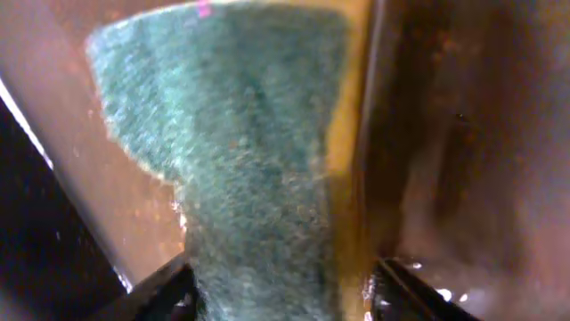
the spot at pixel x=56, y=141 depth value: 10 cm
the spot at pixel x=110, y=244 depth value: 12 cm
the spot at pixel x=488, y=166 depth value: 7 cm
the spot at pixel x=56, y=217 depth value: 11 cm
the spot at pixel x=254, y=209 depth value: 7 cm
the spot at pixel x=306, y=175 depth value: 7 cm
